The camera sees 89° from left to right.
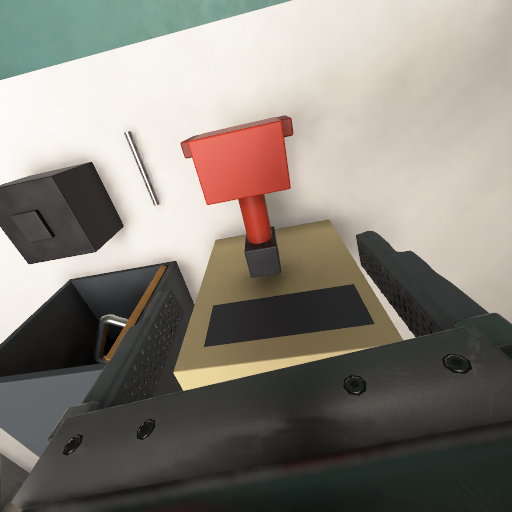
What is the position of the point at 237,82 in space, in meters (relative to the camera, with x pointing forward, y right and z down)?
(0.377, -0.027, -0.251)

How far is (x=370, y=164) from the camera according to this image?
433 mm

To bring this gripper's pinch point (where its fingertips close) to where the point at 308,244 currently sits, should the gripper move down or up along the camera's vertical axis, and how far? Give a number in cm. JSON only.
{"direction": "up", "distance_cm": 3.1}

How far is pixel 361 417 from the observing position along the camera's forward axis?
0.05 meters

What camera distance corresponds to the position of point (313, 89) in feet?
1.25

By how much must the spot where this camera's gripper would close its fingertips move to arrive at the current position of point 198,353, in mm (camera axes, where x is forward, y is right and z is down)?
(116, -64, 89)

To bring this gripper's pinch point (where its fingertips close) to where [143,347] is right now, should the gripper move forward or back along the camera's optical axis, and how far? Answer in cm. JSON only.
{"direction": "back", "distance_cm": 3.6}

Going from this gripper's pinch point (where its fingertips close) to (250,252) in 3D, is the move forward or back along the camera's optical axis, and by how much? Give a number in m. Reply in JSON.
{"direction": "forward", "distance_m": 0.159}

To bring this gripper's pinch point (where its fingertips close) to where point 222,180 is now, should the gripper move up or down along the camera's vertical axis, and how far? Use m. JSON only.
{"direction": "up", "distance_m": 0.088}

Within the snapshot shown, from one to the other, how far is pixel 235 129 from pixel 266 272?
0.541 feet

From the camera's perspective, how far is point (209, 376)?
0.845 feet

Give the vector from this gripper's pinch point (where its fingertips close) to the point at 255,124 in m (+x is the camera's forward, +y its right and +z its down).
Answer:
(0.100, -0.005, -0.140)

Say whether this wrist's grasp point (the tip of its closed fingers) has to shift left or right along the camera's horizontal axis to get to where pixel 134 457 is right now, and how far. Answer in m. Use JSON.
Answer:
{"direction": "left", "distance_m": 0.031}

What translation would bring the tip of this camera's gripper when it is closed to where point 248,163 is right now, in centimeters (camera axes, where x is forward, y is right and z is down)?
(9.9, -1.2, -10.2)

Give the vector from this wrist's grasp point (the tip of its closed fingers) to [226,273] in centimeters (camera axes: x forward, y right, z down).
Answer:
(23.8, -4.9, 1.4)

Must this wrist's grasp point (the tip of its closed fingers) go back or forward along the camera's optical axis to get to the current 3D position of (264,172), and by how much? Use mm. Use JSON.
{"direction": "forward", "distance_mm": 103}

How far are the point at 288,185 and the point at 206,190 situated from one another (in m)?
0.08

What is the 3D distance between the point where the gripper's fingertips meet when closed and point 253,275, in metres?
0.18

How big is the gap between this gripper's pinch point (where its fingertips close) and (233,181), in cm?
14.2

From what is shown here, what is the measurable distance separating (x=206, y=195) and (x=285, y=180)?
0.270 ft
